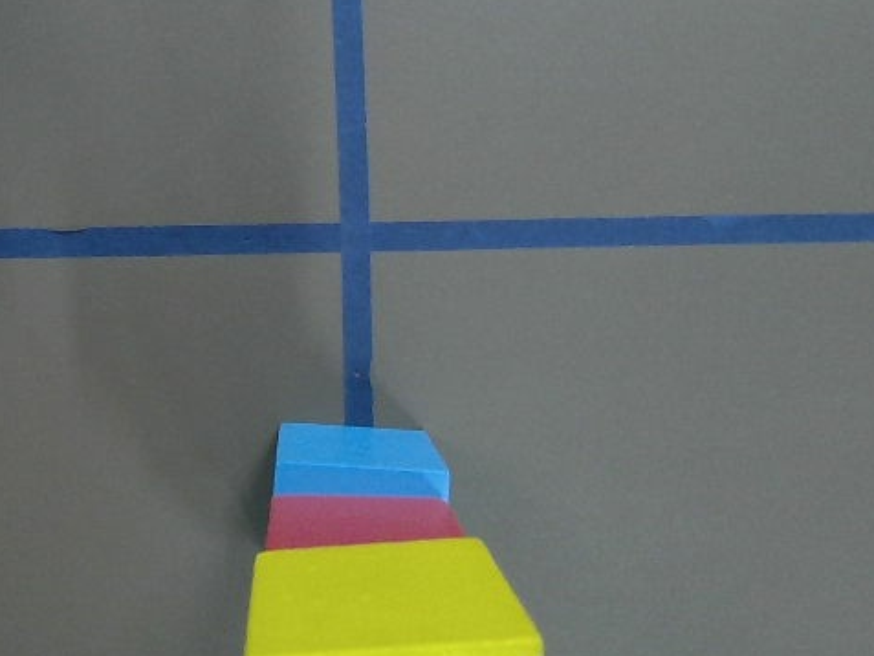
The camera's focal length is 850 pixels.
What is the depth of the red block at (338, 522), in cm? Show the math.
Actual span ≈ 4.9 cm
Edge pixels: (270, 522), (458, 522)
Apparent span = 458 - 270 = 188 px
Depth = focal length · actual span / apparent span = 850 · 4.9 / 188 = 22.2 cm
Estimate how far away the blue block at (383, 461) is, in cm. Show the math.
Actual span ≈ 4.9 cm
Edge pixels: (276, 458), (443, 464)
Apparent span = √((443 - 276)² + (464 - 458)²) = 167 px
Depth = focal length · actual span / apparent span = 850 · 4.9 / 167 = 24.9 cm
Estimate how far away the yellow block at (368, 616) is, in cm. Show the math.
Actual span ≈ 5.1 cm
Edge pixels: (250, 616), (526, 616)
Apparent span = 526 - 250 = 276 px
Depth = focal length · actual span / apparent span = 850 · 5.1 / 276 = 15.7 cm
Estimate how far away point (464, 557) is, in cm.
17.5
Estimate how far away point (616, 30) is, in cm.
28.9
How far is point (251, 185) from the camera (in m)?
0.29
